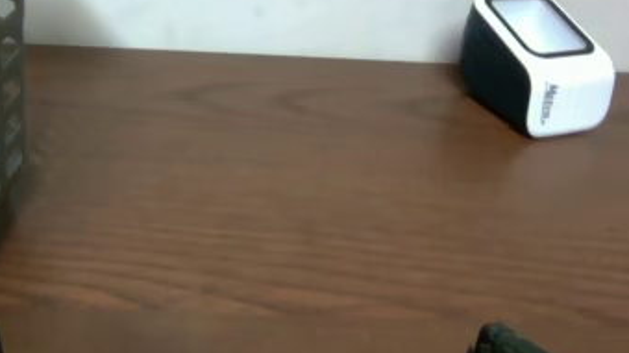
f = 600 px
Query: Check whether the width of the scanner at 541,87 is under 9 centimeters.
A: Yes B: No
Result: B: No
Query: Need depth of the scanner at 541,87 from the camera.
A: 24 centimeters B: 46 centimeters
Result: B: 46 centimeters
